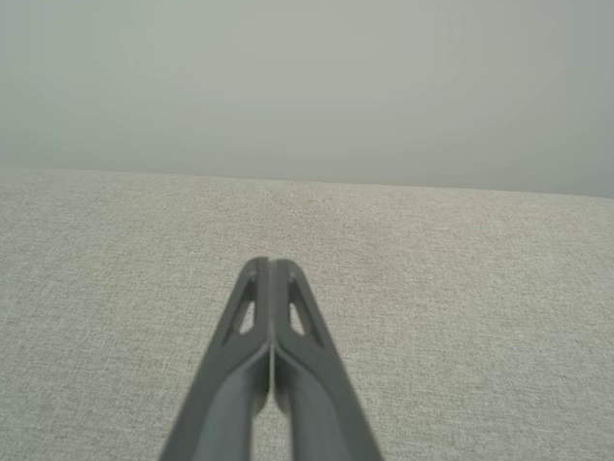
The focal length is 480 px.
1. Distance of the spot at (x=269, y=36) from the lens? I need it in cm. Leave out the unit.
59.3
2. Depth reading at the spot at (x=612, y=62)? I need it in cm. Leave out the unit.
58.6
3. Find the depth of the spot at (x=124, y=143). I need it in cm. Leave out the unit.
69.4
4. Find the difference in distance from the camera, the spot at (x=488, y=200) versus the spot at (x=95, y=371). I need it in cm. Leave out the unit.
21.0
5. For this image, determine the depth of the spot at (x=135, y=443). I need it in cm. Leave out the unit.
22.2
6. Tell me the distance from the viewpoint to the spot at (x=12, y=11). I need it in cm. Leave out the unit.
59.2
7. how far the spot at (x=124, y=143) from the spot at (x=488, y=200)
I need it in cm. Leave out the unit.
51.0
